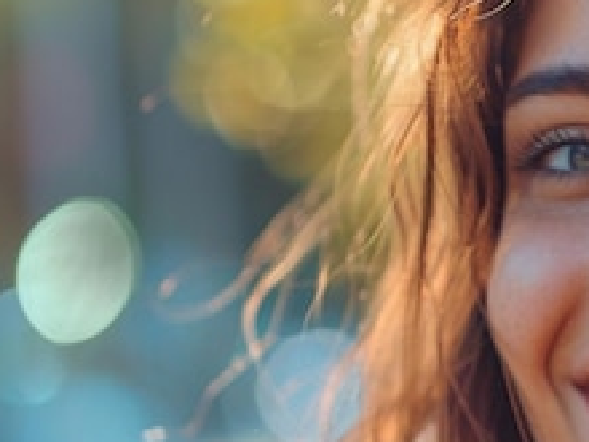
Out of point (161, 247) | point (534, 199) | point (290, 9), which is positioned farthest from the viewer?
point (161, 247)

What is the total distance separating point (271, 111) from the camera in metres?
5.70

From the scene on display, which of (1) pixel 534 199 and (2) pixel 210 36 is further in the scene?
(2) pixel 210 36

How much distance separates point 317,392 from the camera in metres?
3.28

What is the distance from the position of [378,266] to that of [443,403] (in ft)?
1.46

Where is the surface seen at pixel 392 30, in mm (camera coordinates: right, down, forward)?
(110, -215, 2769)

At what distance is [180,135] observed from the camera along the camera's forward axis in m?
25.7

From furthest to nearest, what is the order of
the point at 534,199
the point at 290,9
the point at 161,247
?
the point at 161,247, the point at 290,9, the point at 534,199

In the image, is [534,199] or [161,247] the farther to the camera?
[161,247]

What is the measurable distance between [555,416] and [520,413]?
313 mm

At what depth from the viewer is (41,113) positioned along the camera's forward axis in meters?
25.3

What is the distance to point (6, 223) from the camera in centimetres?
2519

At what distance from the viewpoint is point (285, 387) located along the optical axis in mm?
3286

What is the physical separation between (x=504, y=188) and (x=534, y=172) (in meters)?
0.11

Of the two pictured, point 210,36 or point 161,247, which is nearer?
point 210,36

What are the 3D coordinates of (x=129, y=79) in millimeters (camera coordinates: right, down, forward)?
(-1734, -1500, 26157)

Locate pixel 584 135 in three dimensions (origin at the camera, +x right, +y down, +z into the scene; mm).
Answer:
(276, -81, 2319)

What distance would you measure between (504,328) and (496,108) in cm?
28

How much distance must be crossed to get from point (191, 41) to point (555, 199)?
3702 millimetres

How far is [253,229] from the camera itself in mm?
28224

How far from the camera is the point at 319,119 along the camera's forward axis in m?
5.85

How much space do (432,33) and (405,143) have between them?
0.48ft

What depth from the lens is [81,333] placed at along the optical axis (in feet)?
64.0
